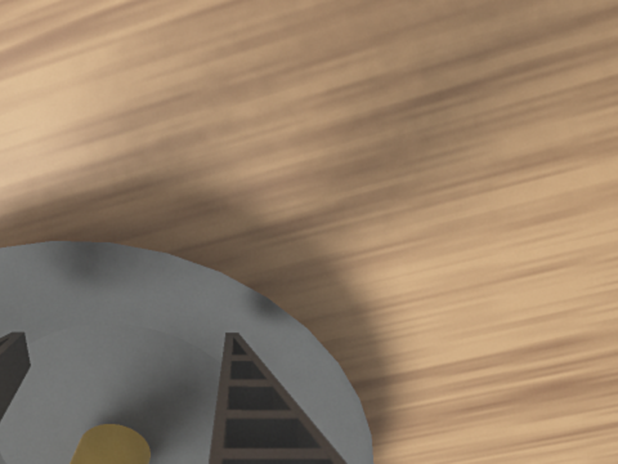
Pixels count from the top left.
To bring the jaws onto point (x=437, y=221) vertically in the wrist view, the gripper should travel 3.2 centimeters up.
To bring the tool in line with the plate at pixel (x=104, y=348), nudge it left.
In the wrist camera view, aligning the jaws with point (x=561, y=34) takes a move of 13.1 centimeters to the right and 9.2 centimeters up.
The lateral correction needed for point (x=437, y=221) is to the right.
Ignoring sideways offset, the plate at pixel (x=104, y=348) is ahead of the fingertips along the gripper's axis by 3.3 centimeters.
